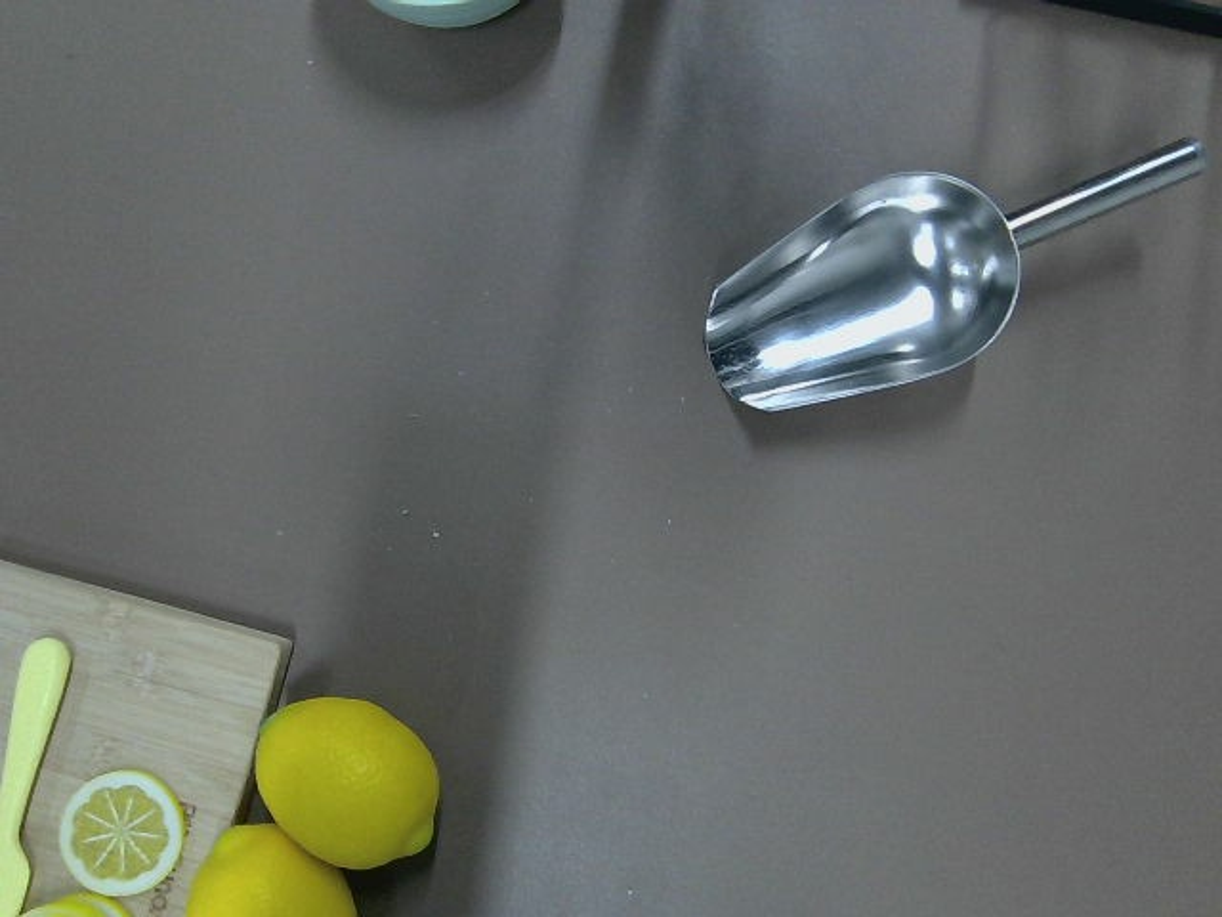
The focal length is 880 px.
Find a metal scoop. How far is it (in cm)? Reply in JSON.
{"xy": [892, 287], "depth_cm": 42.9}
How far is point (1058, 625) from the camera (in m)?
0.437
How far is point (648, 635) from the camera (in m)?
0.441
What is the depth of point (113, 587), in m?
0.447
